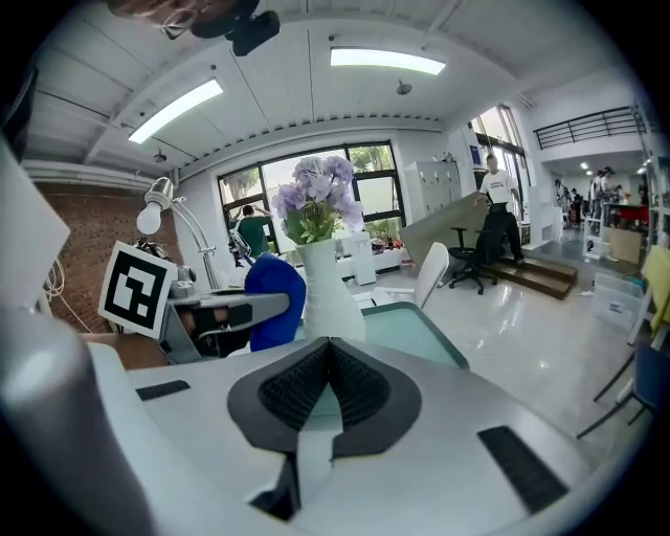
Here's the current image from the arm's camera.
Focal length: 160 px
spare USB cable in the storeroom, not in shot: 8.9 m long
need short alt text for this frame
Gripper facing a vase of purple flowers in a workshop
The spot at (388, 190) is it farther from camera than the spot at (199, 344)? Yes or no?
Yes.
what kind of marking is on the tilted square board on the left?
It has a blocky black and white fiducial-style marker.
Calculate the distance from the spot at (382, 270) to the spot at (388, 190).
Around 164 cm.
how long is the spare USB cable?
8.9 m
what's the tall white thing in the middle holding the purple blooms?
A vase
Based on this photo, what's the distance between the spot at (476, 243) and the white flower pot at (329, 295)?
Around 268 cm.
What's the range from the camera to the white flower pot at (329, 295)?
Around 23 cm.
